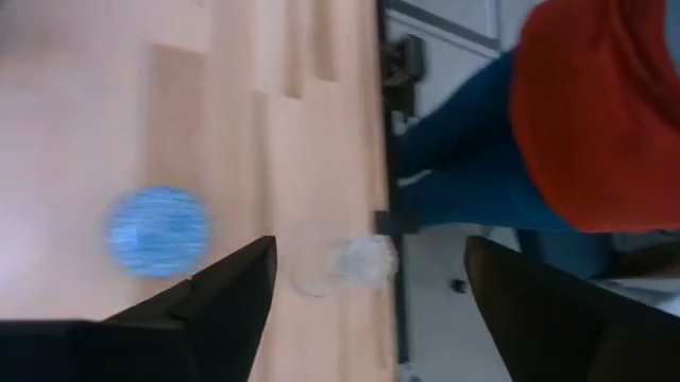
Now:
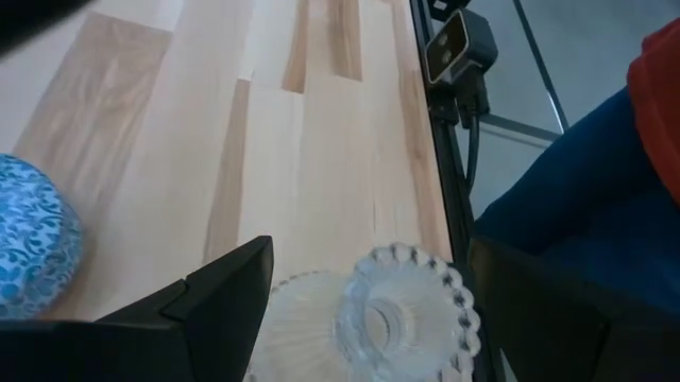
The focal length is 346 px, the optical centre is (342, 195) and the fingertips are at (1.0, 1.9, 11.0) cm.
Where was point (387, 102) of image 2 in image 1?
[354, 98]
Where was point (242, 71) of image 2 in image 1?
[257, 82]
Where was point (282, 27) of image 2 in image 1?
[278, 33]
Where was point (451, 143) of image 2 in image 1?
[393, 131]
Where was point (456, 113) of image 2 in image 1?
[399, 108]
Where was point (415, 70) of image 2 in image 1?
[375, 66]
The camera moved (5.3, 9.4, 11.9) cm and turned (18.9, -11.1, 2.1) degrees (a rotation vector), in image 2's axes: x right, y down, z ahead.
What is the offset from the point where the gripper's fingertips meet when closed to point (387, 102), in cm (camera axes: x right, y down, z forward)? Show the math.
Match in image 1: (354, 98)
Lens distortion: small
Without the rotation = (354, 98) rotated by (-18.9, 11.1, -2.1) degrees = (420, 212)
Disparity in y = 212 - 102 = 110 px
Pixels from centre = 212 - 195 = 17 px
Depth = (focal length * move down - pixels from centre * move ahead) / disparity = (346 * 9.4 - 17 * 11.9) / 110 = (3252.4 - 202.3) / 110 = 3050.1 / 110 = 27.7 cm
Right of the camera = (x - centre x) * depth / focal length = (387 - 342) * 27.7 / 346 = 3.6 cm
Down from the camera = (y - centre y) * depth / focal length = (102 - 195) * 27.7 / 346 = -7.4 cm
Offset = (right, down, depth) - fingertips = (3.6, -7.4, 27.7) - (1.0, 1.9, 11.0) = (2.6, -9.3, 16.7) cm
Between the fingers? no
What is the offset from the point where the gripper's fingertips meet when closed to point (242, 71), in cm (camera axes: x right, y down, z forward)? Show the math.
Match in image 1: (257, 82)
Lens distortion: small
Without the rotation = (257, 82) rotated by (-18.9, 11.1, -2.1) degrees = (327, 203)
Disparity in y = 203 - 71 = 132 px
Pixels from centre = 203 - 195 = 8 px
Depth = (focal length * move down - pixels from centre * move ahead) / disparity = (346 * 9.4 - 8 * 11.9) / 132 = (3252.4 - 95.2) / 132 = 3157.2 / 132 = 23.9 cm
Right of the camera = (x - centre x) * depth / focal length = (242 - 342) * 23.9 / 346 = -6.9 cm
Down from the camera = (y - centre y) * depth / focal length = (71 - 195) * 23.9 / 346 = -8.6 cm
Offset = (right, down, depth) - fingertips = (-6.9, -8.6, 23.9) - (1.0, 1.9, 11.0) = (-7.9, -10.5, 12.9) cm
Between the fingers? no
